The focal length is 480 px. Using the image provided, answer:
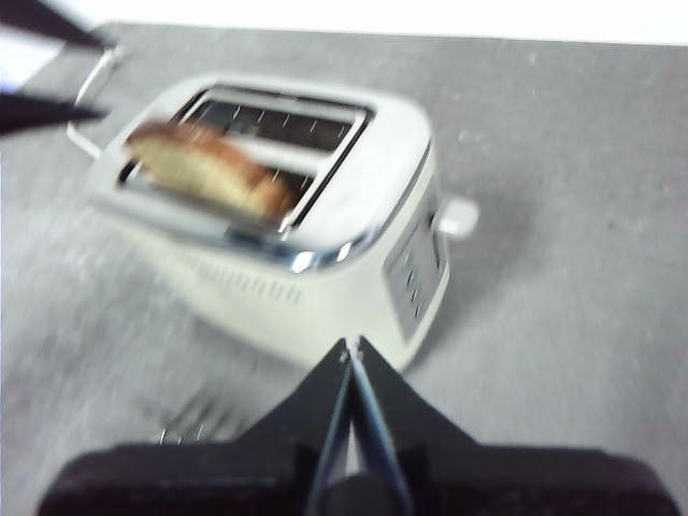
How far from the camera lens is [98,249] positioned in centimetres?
58.0

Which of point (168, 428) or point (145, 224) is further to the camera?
point (168, 428)

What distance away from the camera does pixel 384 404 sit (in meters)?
0.09

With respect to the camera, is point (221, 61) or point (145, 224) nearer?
point (145, 224)

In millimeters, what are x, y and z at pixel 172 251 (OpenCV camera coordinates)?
(-123, -4, 333)

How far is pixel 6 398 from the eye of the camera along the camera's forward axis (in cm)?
47.8

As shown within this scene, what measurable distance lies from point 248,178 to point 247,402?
219mm

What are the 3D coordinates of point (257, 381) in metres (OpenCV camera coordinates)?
(-0.084, 0.111, 0.430)

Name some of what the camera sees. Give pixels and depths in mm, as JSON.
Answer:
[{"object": "lever knob", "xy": [457, 215], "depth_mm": 319}]

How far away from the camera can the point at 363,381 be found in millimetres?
105

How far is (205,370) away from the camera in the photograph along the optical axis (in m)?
0.45

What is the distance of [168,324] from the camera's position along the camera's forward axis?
0.49m

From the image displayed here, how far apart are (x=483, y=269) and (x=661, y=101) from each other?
0.938 ft

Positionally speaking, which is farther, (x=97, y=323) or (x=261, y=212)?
(x=97, y=323)

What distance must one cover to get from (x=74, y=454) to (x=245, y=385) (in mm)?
160

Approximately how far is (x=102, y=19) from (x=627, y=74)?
982 mm

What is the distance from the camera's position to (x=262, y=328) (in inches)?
15.01

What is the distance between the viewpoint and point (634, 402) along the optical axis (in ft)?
1.16
